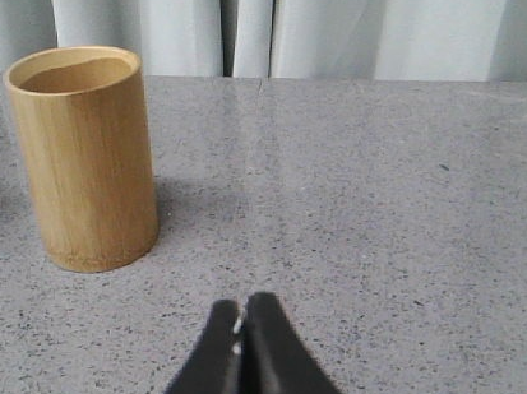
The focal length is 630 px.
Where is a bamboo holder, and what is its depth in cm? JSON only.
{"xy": [75, 97], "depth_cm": 34.9}
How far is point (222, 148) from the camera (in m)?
0.56
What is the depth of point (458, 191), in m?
0.49
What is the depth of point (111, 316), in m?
0.38
